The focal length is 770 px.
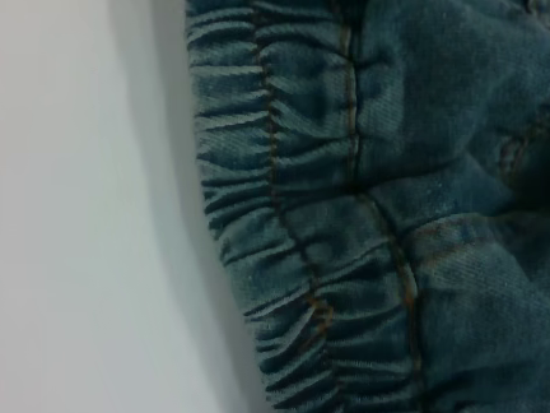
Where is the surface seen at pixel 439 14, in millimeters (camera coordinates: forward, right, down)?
(224, 46, -54)

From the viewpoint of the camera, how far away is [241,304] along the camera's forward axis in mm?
195

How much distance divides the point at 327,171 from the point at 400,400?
6.3 cm

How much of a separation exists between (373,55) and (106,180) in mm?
82

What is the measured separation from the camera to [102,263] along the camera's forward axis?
7.21 inches

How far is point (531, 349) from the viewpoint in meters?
0.21

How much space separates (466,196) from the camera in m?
0.22

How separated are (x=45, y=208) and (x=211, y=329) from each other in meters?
0.05

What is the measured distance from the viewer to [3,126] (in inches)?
6.99

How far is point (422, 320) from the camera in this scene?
0.20m

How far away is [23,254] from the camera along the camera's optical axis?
17.4cm

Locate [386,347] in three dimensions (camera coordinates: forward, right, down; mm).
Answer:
(201, 29, 37)

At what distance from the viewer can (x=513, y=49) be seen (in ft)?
0.74

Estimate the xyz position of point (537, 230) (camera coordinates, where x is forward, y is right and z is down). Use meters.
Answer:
(0.226, 0.075, 0.007)

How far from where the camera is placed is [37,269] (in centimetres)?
17.5

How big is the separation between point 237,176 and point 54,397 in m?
0.07

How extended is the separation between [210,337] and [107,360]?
0.089ft

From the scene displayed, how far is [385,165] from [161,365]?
0.08 meters
